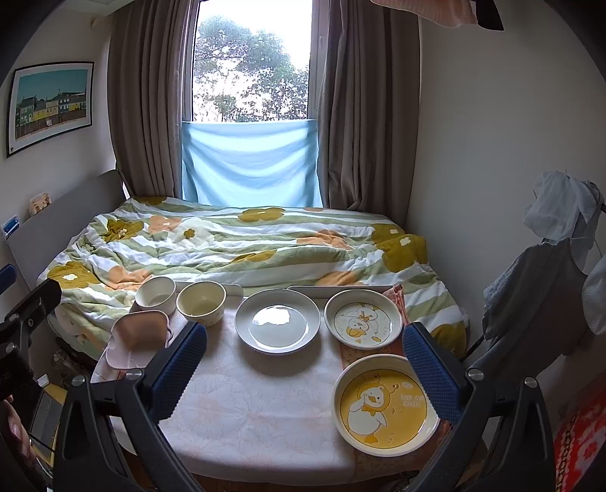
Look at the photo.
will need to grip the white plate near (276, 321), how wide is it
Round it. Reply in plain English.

Around 7 in, I'd say.

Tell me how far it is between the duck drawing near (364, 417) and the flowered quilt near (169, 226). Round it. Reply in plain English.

About 51 in apart.

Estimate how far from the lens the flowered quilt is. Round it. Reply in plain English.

Roughly 46 in.

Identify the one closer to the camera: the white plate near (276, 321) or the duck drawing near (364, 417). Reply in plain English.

The nearer one is the duck drawing.

